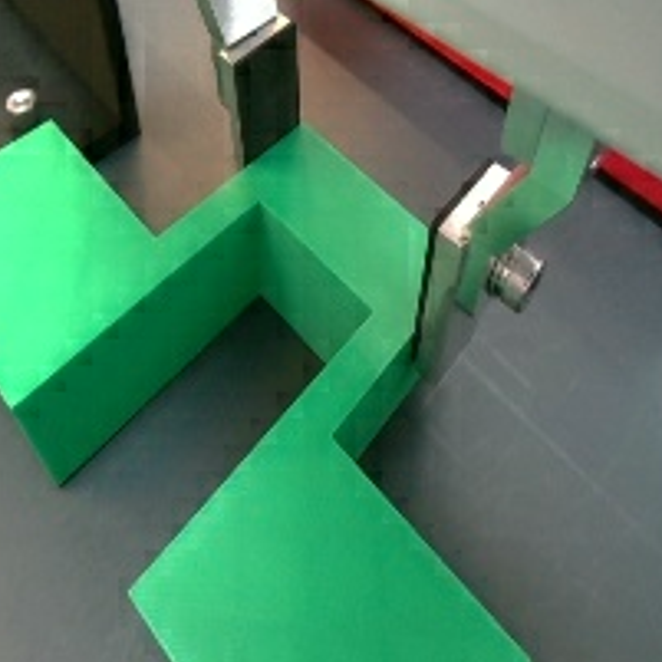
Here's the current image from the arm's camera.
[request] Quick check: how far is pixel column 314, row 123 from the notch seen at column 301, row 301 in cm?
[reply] 7.1
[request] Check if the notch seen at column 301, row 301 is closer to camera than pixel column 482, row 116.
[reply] yep
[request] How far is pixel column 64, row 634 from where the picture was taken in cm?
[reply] 11.4
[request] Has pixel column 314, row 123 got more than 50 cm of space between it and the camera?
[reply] nope
